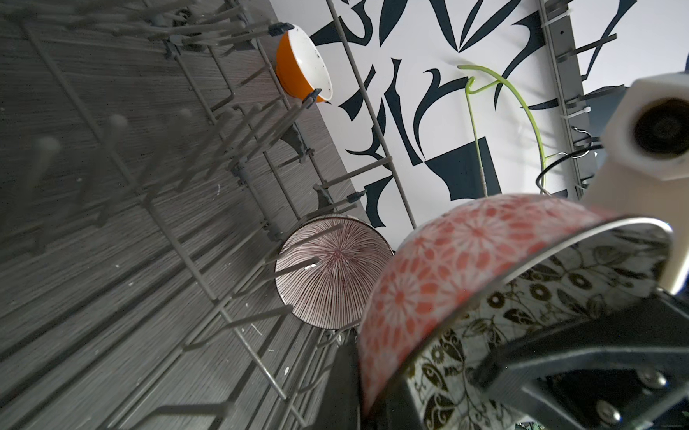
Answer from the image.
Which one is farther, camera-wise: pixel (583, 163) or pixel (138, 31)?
pixel (583, 163)
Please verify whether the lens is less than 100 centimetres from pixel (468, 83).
yes
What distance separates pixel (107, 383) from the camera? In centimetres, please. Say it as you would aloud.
sixteen centimetres
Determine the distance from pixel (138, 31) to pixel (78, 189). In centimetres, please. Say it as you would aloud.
fifteen centimetres
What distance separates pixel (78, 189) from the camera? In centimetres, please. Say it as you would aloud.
eighteen centimetres
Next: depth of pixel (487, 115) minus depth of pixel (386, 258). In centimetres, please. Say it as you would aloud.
twenty-six centimetres
